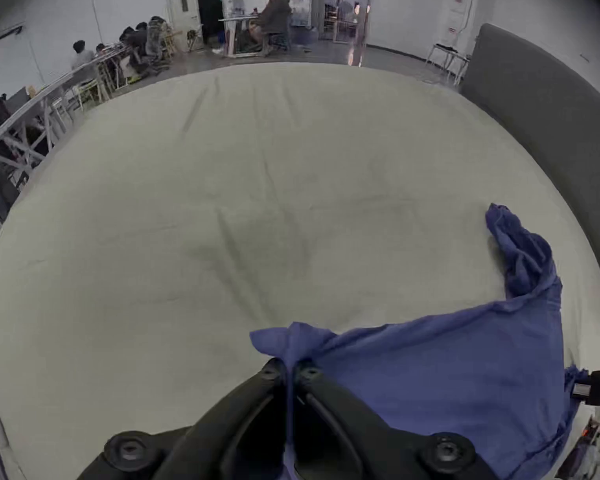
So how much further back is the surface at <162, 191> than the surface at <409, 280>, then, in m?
About 0.058m.
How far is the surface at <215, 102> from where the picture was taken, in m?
About 0.475m.
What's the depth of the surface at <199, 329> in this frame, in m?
About 0.190m.
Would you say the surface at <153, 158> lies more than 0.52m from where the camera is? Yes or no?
No.
